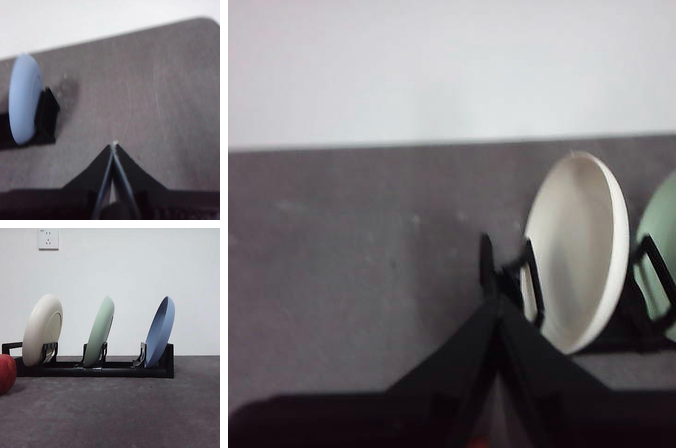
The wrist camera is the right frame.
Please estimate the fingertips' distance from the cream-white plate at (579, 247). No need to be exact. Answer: 331 mm
